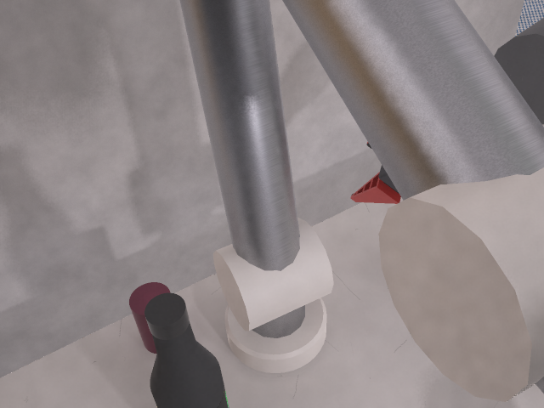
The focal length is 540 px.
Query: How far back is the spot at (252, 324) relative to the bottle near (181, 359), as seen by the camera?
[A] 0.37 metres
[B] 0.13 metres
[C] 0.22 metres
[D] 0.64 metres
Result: [B]
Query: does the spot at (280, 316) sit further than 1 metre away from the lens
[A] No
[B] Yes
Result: [A]
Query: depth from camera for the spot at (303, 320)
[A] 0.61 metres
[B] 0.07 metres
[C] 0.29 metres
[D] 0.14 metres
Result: [A]
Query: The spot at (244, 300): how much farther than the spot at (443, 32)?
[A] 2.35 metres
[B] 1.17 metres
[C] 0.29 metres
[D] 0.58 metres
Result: [C]
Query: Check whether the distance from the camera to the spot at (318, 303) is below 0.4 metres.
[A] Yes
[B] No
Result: [B]
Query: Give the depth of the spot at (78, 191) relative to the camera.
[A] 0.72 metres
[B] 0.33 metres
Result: [A]
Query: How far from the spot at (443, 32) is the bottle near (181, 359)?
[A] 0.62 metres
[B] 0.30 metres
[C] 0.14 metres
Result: [B]
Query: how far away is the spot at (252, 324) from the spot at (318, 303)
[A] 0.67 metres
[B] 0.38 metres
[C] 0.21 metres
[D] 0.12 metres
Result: [D]
